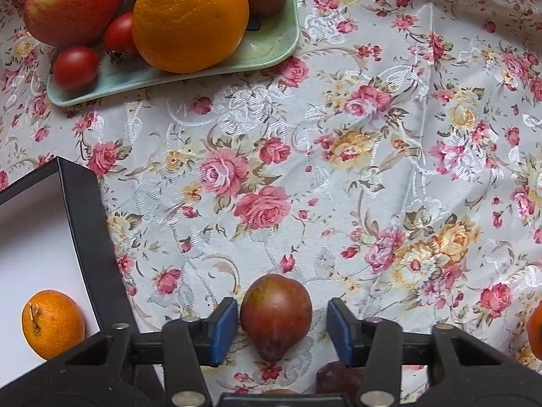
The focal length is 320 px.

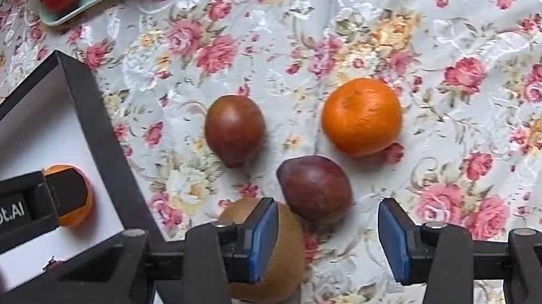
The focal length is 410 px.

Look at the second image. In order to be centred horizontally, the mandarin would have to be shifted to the left.
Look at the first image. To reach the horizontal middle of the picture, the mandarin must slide right.
